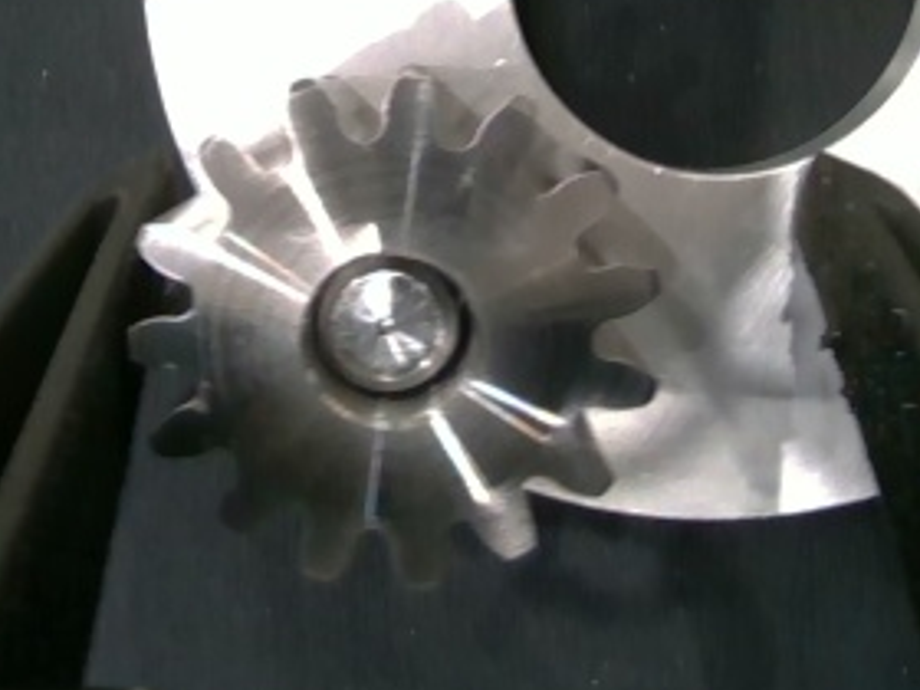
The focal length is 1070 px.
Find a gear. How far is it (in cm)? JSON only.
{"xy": [379, 359], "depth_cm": 9.8}
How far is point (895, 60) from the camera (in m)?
0.130
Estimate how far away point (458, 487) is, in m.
0.097
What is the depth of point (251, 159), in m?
0.100
